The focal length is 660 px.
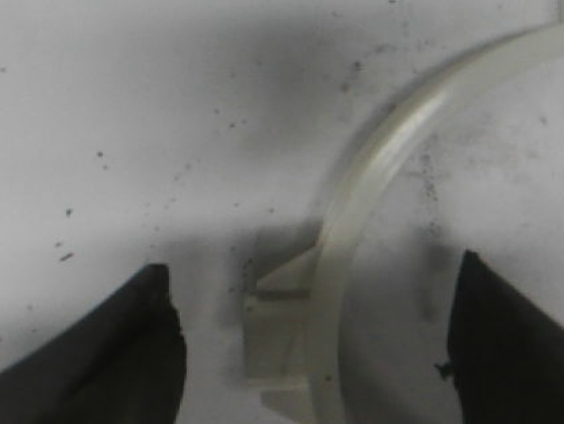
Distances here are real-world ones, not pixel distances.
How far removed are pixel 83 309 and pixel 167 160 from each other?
3.5 centimetres

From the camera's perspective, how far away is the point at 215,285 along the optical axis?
0.140 meters

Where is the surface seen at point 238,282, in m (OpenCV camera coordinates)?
(-0.009, 0.015, 0.140)

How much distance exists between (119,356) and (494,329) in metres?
0.056

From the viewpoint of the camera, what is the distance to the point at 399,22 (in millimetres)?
133

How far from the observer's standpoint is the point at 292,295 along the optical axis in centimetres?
13.3

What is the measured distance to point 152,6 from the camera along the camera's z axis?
0.133 meters

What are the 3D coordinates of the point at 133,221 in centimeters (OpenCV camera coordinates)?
(-3.0, 0.2, 13.9)

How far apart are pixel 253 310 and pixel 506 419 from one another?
52 millimetres

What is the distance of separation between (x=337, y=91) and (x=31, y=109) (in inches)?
2.43

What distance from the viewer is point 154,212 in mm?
139

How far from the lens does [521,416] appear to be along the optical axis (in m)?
0.094

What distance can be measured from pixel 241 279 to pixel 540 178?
6.6 centimetres

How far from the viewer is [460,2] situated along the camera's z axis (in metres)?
0.132

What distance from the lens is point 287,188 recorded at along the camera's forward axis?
0.138m

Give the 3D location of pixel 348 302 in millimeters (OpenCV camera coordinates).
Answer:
(14, 19, 140)

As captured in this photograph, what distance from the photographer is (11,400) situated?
0.079 meters

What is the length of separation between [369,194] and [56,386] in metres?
0.073
